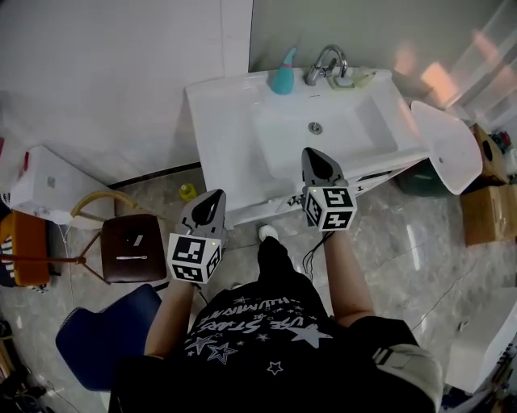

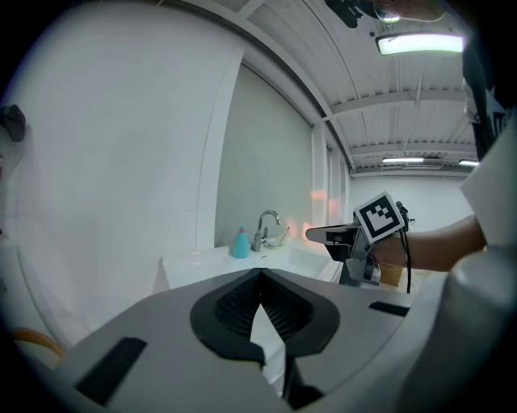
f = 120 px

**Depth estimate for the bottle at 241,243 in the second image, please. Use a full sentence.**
In camera coordinates, the bottle at 241,243 in the second image has a depth of 598 millimetres.

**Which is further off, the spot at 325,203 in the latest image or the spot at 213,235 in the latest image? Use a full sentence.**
Of the spot at 325,203 in the latest image and the spot at 213,235 in the latest image, the camera is farther from the spot at 325,203 in the latest image.

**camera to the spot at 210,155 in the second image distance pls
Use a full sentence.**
The camera sees the spot at 210,155 in the second image at a depth of 569 millimetres.

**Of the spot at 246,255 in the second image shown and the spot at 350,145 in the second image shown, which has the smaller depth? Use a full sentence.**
Out of the spot at 246,255 in the second image shown and the spot at 350,145 in the second image shown, closest to the camera is the spot at 246,255 in the second image shown.

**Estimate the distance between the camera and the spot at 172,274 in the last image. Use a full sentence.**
The distance from the camera to the spot at 172,274 in the last image comes out to 351 millimetres.

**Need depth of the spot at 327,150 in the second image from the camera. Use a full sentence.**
The spot at 327,150 in the second image sits 2538 millimetres from the camera.

